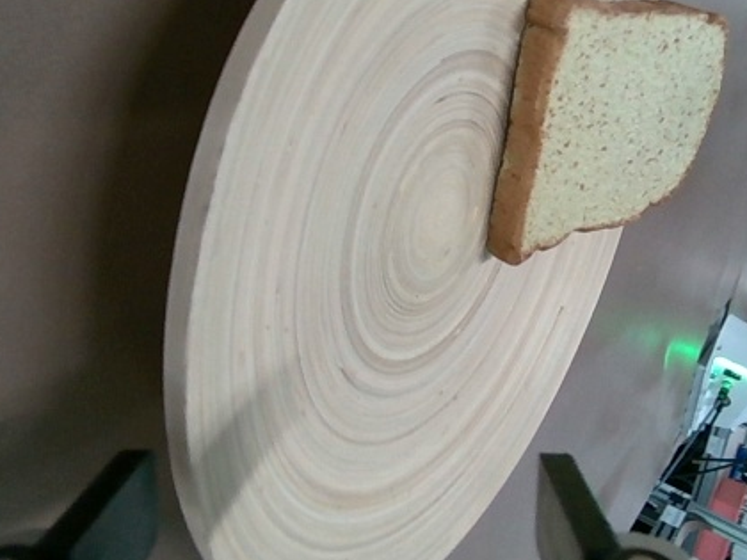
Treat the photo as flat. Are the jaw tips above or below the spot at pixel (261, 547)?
Above.
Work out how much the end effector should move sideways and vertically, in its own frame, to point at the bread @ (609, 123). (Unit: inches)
Right: 4.2 in / up: 3.5 in.
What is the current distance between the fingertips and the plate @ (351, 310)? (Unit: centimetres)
About 7.6 cm.
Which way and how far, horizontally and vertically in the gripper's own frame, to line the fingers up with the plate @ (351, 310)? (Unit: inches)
Left: 0.1 in / up: 0.9 in.
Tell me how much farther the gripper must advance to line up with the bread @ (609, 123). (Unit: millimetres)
About 148 mm.
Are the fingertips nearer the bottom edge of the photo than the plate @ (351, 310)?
Yes.
